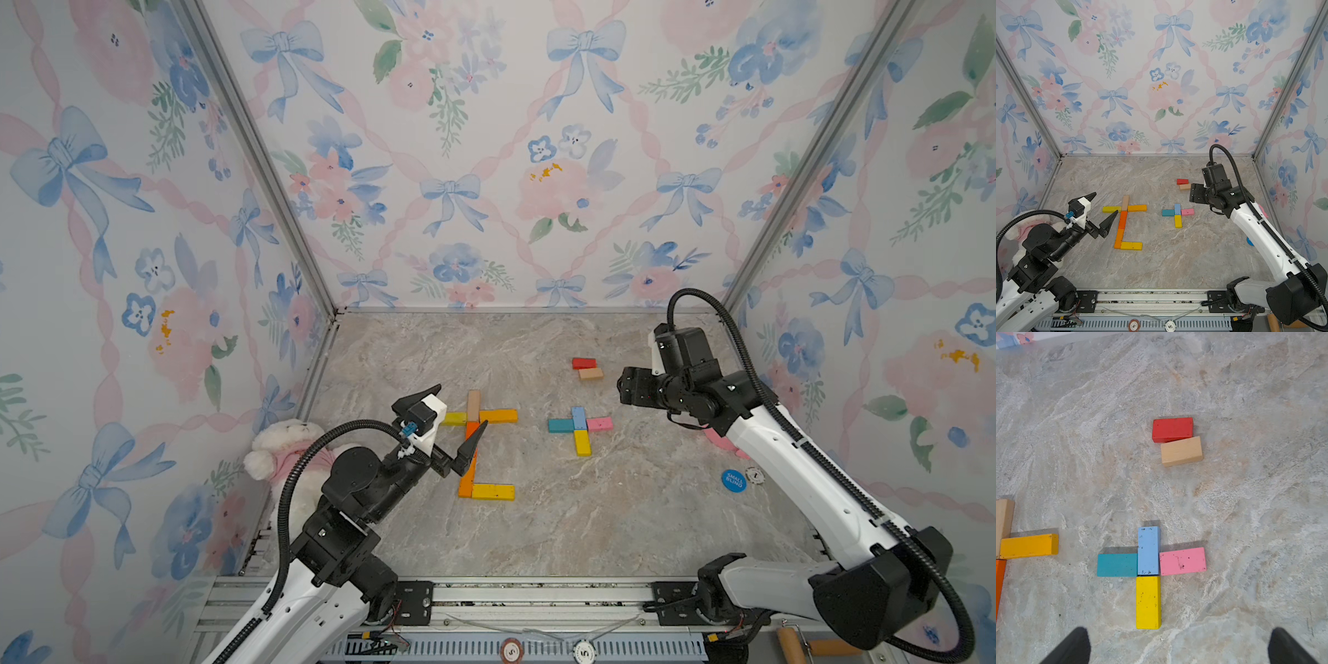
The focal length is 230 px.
**Work out where to send the fingers, relative to themselves, to reach the red block at 1172,429. Measure in cm.**
left: 1.7 cm, up: 3.6 cm and forward: 29.3 cm

